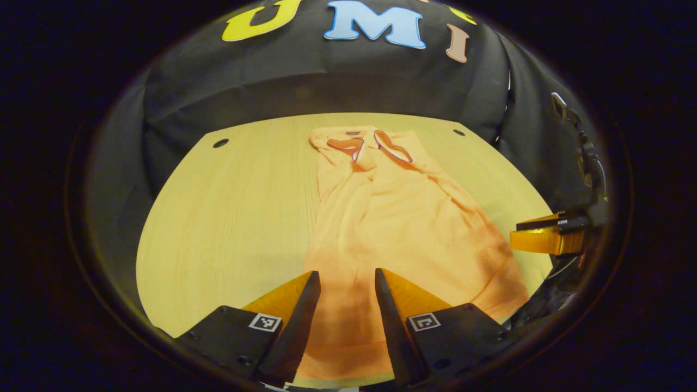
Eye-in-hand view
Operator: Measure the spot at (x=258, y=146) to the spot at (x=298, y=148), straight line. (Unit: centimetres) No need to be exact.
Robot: 12
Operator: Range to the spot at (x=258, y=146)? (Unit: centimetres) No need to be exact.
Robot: 41
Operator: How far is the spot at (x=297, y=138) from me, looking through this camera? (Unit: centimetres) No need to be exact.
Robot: 44
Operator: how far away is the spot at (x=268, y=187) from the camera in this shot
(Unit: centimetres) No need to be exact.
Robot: 30
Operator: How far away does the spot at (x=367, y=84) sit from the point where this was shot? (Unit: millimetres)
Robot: 519
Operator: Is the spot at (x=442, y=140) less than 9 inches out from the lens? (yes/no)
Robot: no
